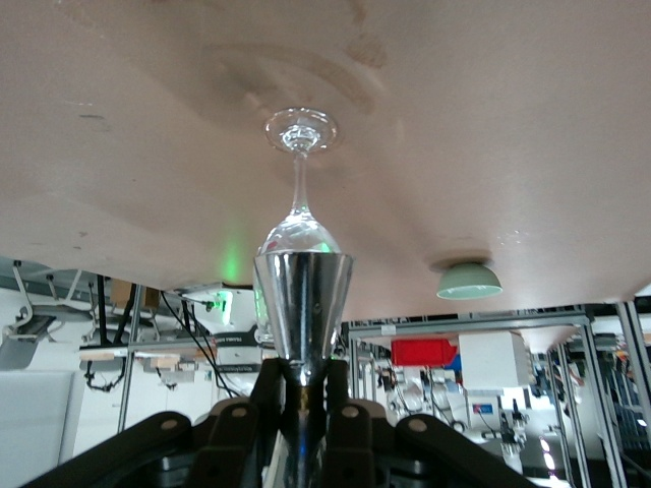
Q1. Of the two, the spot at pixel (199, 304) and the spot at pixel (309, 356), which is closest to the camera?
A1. The spot at pixel (309, 356).

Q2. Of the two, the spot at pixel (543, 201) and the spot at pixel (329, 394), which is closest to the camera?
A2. The spot at pixel (329, 394).

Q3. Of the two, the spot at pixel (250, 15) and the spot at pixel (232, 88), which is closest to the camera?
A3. The spot at pixel (250, 15).

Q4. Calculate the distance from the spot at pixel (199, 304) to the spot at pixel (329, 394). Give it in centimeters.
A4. 95.5 centimeters.

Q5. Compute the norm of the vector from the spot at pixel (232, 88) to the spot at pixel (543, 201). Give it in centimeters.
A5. 44.1 centimeters.

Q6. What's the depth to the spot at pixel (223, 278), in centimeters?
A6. 91.0 centimeters.

